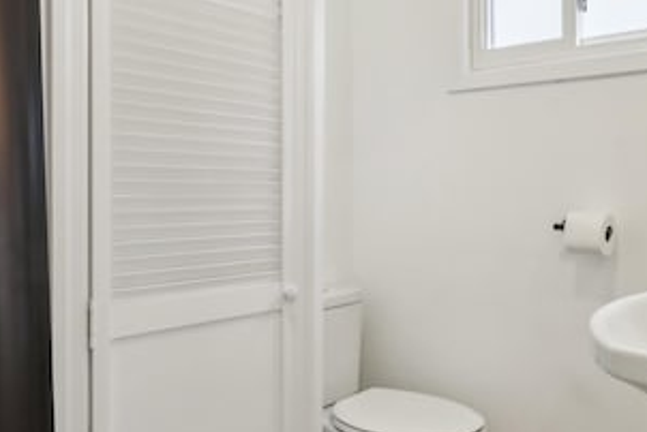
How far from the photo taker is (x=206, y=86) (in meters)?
1.45

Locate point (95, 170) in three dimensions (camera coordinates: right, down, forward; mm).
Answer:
(-408, -87, 1272)

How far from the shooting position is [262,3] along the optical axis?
60.4 inches

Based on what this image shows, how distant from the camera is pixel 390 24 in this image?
2392 mm

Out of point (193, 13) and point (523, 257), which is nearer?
point (193, 13)

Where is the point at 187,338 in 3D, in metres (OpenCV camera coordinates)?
(-0.28, 0.25, 1.45)

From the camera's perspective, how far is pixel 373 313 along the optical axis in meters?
2.50

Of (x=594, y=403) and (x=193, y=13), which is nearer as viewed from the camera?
(x=193, y=13)

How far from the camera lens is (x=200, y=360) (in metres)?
1.48

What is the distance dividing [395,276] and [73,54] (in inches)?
58.5

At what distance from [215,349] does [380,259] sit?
3.54ft

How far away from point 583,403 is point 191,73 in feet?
4.79

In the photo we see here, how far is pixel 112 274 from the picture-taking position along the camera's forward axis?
132cm

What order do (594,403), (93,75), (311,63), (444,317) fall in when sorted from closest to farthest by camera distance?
(93,75) → (311,63) → (594,403) → (444,317)

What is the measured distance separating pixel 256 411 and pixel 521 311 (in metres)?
0.94

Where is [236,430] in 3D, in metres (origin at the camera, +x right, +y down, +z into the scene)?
(-0.18, 0.48, 1.54)

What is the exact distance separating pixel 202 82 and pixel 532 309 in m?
1.25

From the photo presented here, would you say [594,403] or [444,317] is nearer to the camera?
[594,403]

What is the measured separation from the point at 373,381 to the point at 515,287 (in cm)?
71

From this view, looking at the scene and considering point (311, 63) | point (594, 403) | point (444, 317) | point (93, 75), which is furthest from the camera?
point (444, 317)

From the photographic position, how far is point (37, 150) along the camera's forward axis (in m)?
1.17

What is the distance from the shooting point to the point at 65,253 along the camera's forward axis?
4.06 ft

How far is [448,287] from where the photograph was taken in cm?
228
